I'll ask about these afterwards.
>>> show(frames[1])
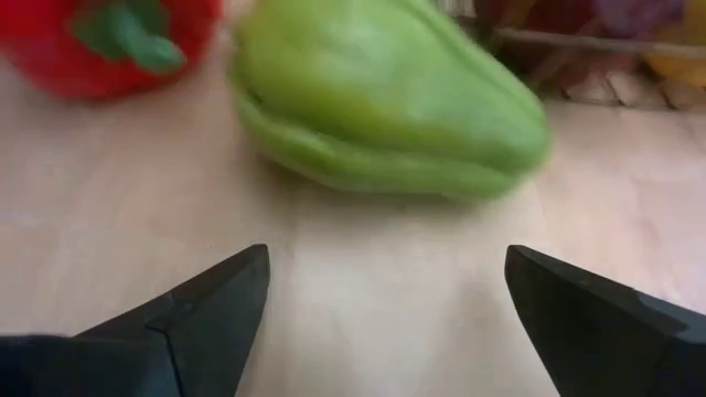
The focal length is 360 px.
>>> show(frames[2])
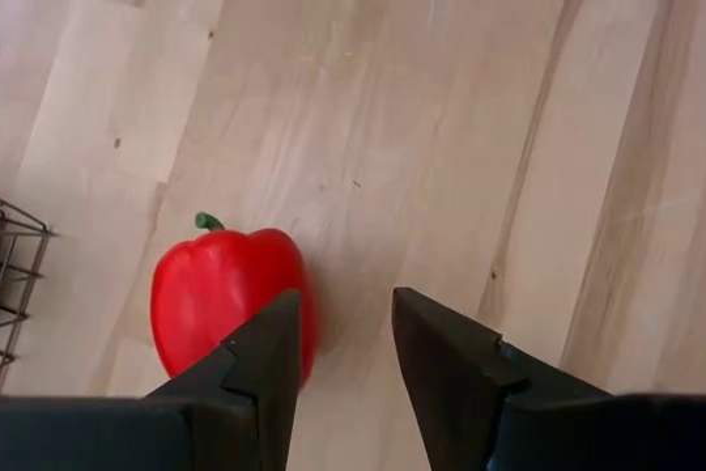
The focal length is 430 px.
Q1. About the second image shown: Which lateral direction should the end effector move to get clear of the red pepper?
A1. right

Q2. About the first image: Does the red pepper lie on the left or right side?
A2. left

